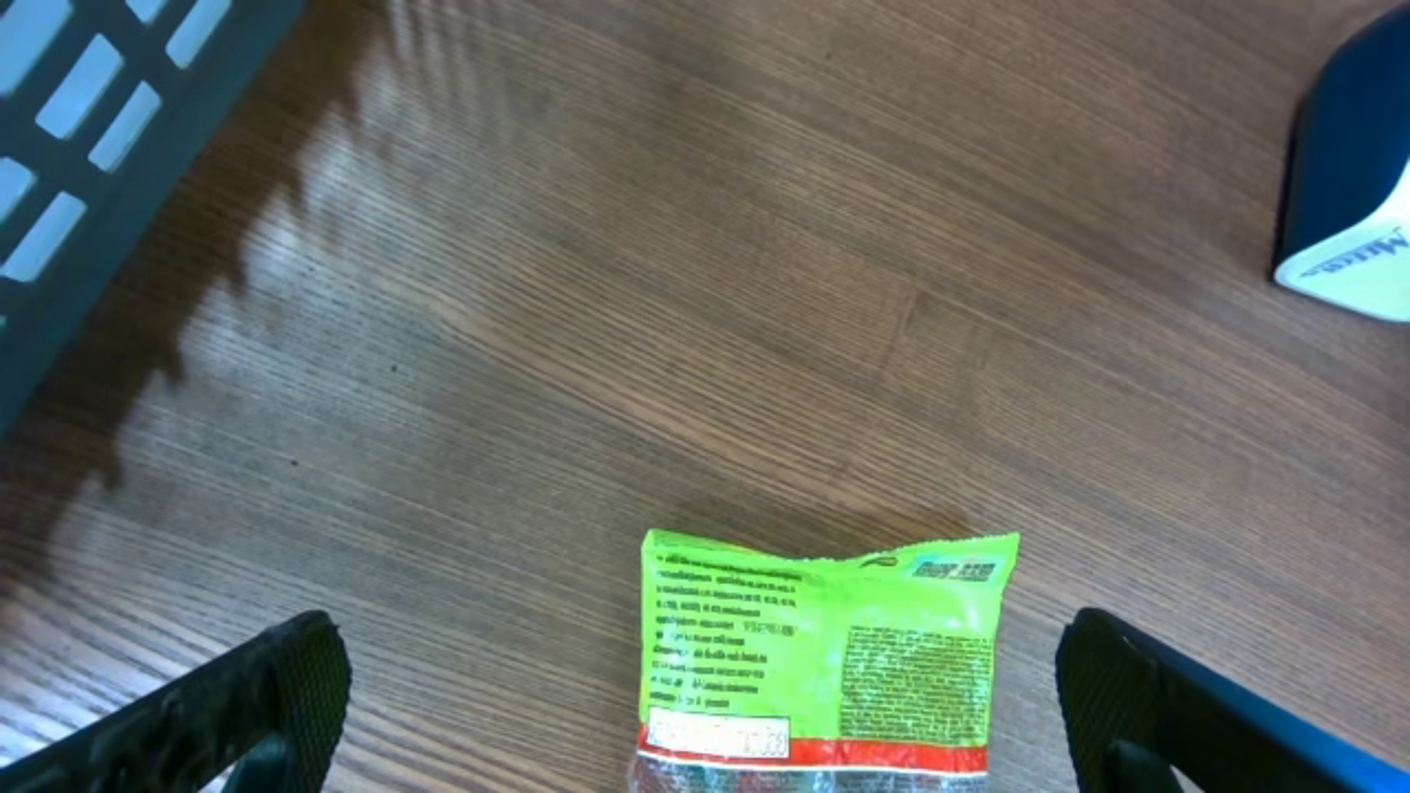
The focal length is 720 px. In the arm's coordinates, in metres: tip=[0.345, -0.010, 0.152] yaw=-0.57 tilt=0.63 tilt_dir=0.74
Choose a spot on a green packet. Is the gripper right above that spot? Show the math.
Green packet: pixel (820, 657)
Going straight down, the gripper lands at: (622, 559)
Error right in the picture ≈ 0.067 m
Error up in the picture ≈ -0.033 m
Picture right, in the arm's axes = (cos(yaw), sin(yaw)) = (cos(-0.57), sin(-0.57)) = (0.842, -0.540)
Picture up, in the arm's axes = (-sin(yaw), cos(yaw)) = (0.540, 0.842)
Move = error right × picture right + error up × picture up = 0.067 × (0.842, -0.540) + (-0.033) × (0.540, 0.842) = (0.039, -0.064) m
New position = tip + move = (0.345, -0.010) + (0.039, -0.064) = (0.384, -0.074) m
Distance to move = √(0.039² + (-0.064)²) = 0.075 m
Lined up (within 0.02 m)? 0.075 ≥ 0.02, so no
